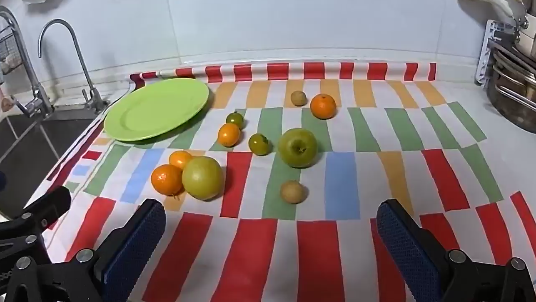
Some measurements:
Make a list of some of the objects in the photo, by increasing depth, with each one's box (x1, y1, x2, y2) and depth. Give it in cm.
- small brown round fruit: [280, 181, 307, 204], 27.1 cm
- green apple: [182, 156, 224, 201], 27.2 cm
- orange fruit: [150, 164, 182, 196], 28.4 cm
- green apple: [278, 128, 318, 168], 30.8 cm
- orange fruit: [169, 150, 193, 170], 31.7 cm
- green apple: [249, 133, 271, 156], 34.0 cm
- orange fruit: [217, 123, 241, 147], 36.0 cm
- orange fruit: [310, 94, 337, 119], 39.6 cm
- small brown round fruit: [290, 91, 307, 106], 43.9 cm
- green plate: [104, 78, 209, 142], 47.4 cm
- metal faucet: [38, 18, 108, 113], 52.2 cm

